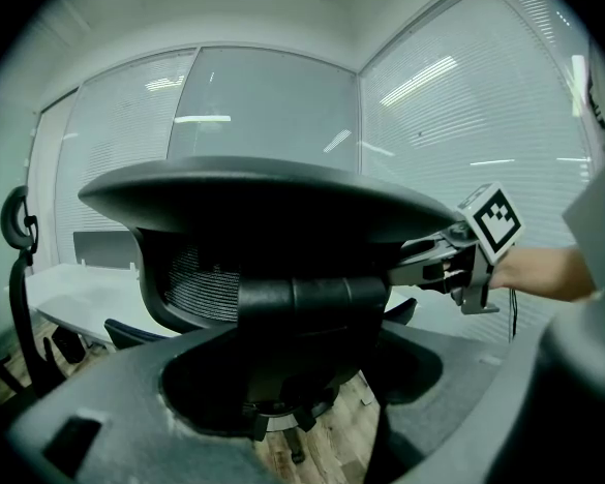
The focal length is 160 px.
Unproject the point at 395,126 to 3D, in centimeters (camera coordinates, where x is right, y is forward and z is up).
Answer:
(52.0, 68.9, 65.8)

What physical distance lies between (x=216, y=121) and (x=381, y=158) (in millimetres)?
1018

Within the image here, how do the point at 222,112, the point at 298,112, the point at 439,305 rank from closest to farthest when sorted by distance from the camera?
1. the point at 439,305
2. the point at 222,112
3. the point at 298,112

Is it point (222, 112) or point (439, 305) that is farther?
point (222, 112)

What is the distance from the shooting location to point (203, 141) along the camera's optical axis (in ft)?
2.436

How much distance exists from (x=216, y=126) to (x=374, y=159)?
0.991 metres

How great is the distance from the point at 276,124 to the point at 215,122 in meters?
0.373

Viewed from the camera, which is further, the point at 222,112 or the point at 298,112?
the point at 298,112

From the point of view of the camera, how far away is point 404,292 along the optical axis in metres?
0.676

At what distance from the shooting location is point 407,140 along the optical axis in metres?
0.629

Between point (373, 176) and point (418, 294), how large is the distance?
2.384 ft

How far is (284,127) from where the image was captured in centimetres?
86.0

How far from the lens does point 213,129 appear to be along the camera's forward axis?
29.42 inches

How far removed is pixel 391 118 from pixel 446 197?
586 mm

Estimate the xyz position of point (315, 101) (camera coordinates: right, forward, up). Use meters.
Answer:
(0.089, 0.879, 0.980)

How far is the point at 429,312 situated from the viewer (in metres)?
0.537

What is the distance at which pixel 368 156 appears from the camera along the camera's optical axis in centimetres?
92.7

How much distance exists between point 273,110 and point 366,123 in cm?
64.2

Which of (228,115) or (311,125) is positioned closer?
(228,115)

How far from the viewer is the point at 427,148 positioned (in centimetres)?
53.6

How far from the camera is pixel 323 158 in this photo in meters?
0.958

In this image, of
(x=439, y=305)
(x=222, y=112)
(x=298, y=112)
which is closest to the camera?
(x=439, y=305)

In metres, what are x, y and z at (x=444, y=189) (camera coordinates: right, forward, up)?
(0.580, 0.492, 0.220)
